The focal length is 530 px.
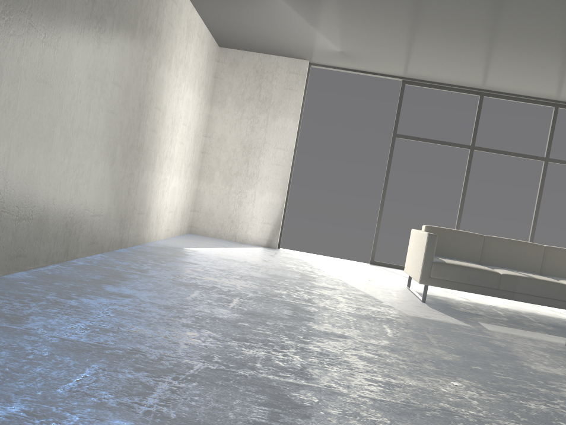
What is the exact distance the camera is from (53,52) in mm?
3010

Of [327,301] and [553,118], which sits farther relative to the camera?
[553,118]

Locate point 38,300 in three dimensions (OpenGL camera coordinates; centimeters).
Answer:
(-118, -42, -252)

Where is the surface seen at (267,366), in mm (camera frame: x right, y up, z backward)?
(-64, -620, -2113)

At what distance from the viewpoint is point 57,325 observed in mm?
2176

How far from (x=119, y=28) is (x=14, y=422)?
3158 mm

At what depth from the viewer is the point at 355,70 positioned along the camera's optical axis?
22.8ft

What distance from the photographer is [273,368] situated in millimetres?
2104

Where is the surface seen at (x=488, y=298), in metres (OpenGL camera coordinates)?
(2.17, -0.90, -5.55)

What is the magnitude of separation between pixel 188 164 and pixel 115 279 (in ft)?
10.8

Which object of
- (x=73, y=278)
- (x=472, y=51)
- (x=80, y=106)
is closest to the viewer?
(x=73, y=278)

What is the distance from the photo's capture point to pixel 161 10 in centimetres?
462

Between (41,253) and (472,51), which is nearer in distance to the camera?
(41,253)

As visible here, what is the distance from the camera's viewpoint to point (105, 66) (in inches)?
146

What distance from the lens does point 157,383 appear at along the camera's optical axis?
68.9 inches

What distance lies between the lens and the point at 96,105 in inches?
144

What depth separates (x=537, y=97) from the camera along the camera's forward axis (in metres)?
6.79

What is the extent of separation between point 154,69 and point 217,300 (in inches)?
96.7

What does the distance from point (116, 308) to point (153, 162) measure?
271cm

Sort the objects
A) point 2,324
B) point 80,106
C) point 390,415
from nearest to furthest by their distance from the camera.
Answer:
1. point 390,415
2. point 2,324
3. point 80,106

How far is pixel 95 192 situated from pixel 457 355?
2.71 meters

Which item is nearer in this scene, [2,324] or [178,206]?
[2,324]

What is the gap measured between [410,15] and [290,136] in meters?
2.50
